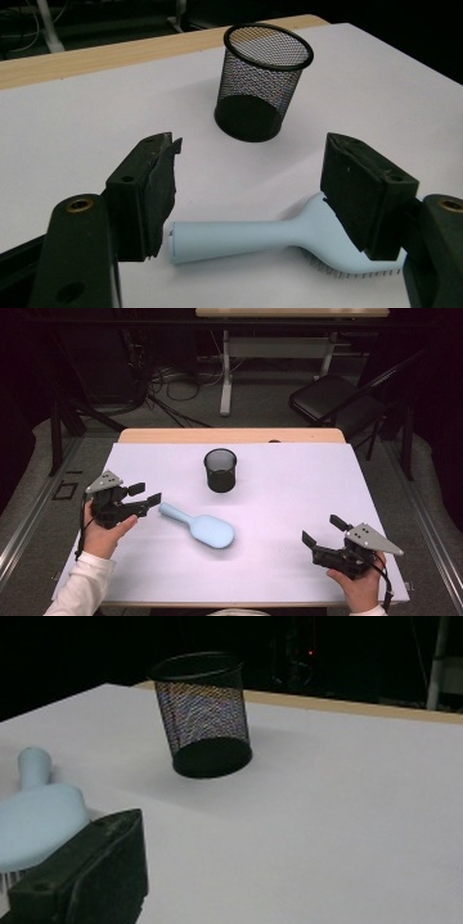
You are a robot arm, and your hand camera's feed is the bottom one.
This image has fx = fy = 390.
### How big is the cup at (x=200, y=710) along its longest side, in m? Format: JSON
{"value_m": 0.128}

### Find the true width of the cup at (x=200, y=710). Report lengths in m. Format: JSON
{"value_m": 0.076}

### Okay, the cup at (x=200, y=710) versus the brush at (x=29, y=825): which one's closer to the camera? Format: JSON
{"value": "brush"}

